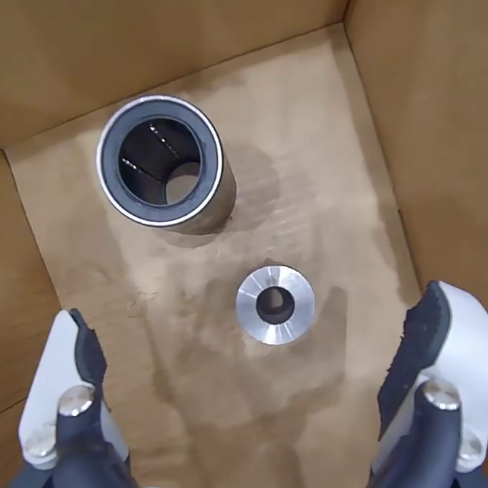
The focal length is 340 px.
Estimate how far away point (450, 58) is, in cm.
11.5
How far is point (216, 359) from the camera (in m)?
0.213
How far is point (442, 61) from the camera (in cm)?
12.0
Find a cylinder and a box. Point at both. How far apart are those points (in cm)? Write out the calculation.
Cylinder: at (209, 166), depth ≈ 13.4 cm
Box: at (247, 0), depth ≈ 15.0 cm
Gap across the image ≈ 8.5 cm
Depth gap = 15.0 − 13.4 = 1.6 cm
Total distance = √(gap across the image² + depth gap²) = √(8.5² + 1.6²) = 8.6 cm
